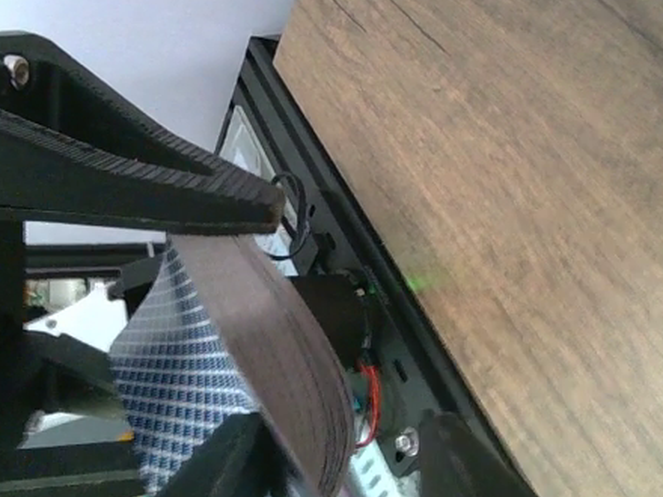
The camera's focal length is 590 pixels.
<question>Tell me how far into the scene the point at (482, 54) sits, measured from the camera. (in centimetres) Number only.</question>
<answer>30.4</answer>
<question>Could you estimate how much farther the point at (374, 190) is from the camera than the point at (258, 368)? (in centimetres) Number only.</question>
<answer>30.4</answer>
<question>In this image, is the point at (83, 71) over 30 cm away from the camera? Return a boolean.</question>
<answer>false</answer>
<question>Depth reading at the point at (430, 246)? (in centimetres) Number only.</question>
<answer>34.3</answer>
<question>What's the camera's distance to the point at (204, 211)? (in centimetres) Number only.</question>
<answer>10.6</answer>
